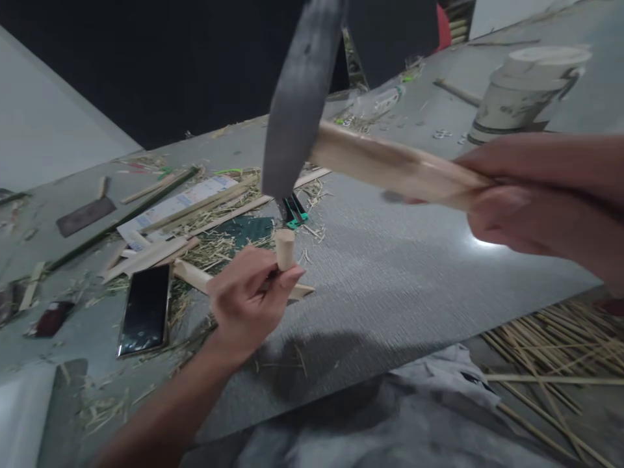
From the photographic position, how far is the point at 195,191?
499 millimetres

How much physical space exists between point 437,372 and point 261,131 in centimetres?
83.3

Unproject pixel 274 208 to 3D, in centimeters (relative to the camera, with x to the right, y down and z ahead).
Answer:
(-7.6, -6.8, 42.0)

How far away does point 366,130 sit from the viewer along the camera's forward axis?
52.3 cm

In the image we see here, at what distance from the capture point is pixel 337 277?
0.31 m

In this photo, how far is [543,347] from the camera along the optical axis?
788mm

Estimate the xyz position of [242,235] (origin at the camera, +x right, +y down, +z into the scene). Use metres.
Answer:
(-0.130, 0.004, 0.394)

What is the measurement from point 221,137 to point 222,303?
705 millimetres

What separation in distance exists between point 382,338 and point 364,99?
693 mm

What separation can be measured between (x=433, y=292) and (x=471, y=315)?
0.05m

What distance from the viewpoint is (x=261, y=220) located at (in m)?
0.41

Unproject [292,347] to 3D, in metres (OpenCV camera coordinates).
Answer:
(-0.025, 0.194, 0.266)

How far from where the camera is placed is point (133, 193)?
560 mm

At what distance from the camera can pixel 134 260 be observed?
0.41 m

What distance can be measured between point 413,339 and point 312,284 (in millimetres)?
156

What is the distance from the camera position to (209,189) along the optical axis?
1.600 feet

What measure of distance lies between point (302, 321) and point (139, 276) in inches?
12.24

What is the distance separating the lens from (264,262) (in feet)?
0.57
